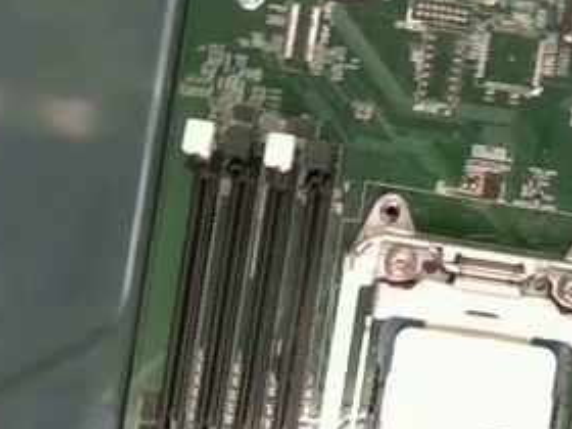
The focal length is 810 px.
the spot at (x=434, y=54) camera range: 212 millimetres
distance from the spot at (x=188, y=258) to the spot at (x=442, y=264): 67 millimetres
the spot at (x=13, y=174) range from camera: 154 millimetres
depth to the spot at (x=111, y=211): 204 millimetres
